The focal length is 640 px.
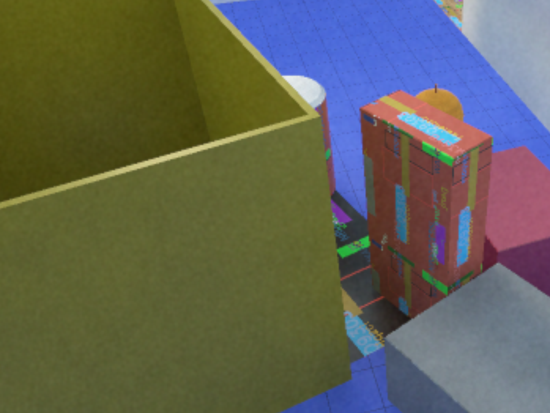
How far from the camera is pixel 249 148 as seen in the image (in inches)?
13.05

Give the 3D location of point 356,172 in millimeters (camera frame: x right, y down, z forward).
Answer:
(88, -35, 680)

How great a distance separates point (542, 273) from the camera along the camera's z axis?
474 mm

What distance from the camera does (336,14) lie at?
102.8 centimetres

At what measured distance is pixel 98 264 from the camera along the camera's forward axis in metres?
0.336

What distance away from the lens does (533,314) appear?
397 mm

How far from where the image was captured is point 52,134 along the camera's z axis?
61.0 centimetres

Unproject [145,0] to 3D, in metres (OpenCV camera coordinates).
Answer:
(-0.100, -0.167, 0.577)

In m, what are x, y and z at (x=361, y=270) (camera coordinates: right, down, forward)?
(0.077, 0.056, 0.558)

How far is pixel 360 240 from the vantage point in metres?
0.591

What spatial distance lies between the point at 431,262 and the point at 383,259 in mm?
62

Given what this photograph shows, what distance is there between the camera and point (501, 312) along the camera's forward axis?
0.403 m

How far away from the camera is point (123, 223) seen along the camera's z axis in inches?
12.96
